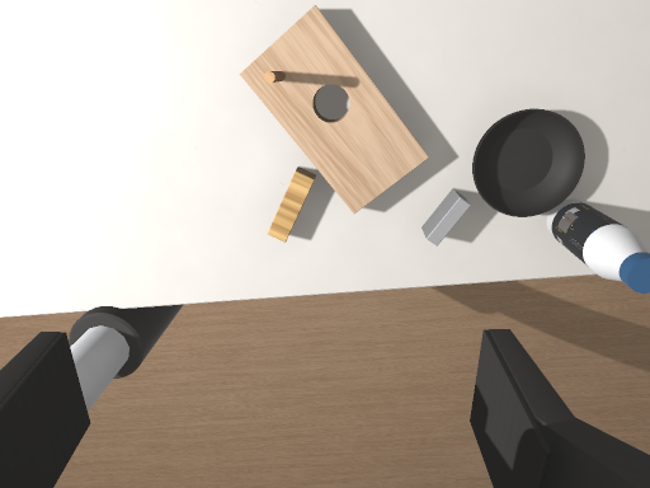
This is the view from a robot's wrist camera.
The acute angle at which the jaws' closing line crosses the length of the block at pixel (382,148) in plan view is 51°.
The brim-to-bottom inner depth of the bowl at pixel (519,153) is 25 millimetres.
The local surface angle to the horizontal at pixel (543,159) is 0°.
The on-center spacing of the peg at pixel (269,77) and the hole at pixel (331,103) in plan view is 53 millimetres.
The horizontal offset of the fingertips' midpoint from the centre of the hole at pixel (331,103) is 27 millimetres.
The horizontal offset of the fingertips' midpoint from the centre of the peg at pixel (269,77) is 74 millimetres.
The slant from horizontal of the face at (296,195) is 0°.
